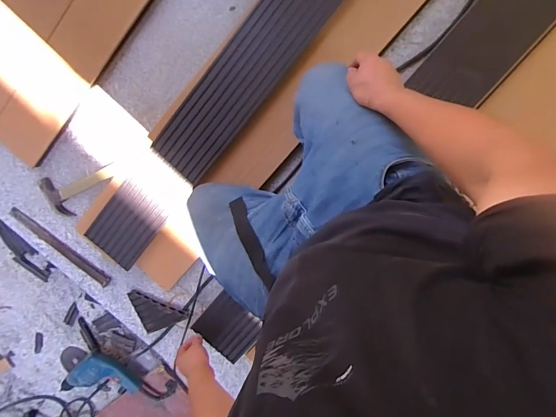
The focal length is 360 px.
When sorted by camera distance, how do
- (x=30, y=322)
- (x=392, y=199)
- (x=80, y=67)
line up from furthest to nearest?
(x=30, y=322) > (x=80, y=67) > (x=392, y=199)

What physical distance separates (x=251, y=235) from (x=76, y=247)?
64.3 centimetres

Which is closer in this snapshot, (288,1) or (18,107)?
(288,1)

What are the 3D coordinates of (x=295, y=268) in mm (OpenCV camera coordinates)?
(23, 81, 478)

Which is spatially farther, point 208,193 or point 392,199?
point 208,193

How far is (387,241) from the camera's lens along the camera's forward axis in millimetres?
415

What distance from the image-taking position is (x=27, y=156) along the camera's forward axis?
0.963 meters

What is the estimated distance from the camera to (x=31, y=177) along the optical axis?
0.981m

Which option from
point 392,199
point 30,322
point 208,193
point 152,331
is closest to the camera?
point 392,199

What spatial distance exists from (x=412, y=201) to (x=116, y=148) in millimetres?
782

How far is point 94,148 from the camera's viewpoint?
963 mm

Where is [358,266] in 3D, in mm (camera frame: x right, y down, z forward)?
(78, 56, 348)

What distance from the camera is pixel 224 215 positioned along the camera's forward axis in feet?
2.334

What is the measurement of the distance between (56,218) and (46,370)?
1.853 feet

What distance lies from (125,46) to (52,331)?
35.77 inches

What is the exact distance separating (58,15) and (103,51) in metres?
0.156

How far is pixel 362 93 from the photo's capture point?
0.606 m

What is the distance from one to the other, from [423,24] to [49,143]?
100.6 cm

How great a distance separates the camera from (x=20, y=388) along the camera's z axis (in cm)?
121.3

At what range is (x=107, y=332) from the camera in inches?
44.32

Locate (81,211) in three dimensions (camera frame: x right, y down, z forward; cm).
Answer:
(-54.5, 0.8, 99.0)

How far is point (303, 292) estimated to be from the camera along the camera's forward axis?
44.0 centimetres

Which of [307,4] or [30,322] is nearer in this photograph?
[307,4]
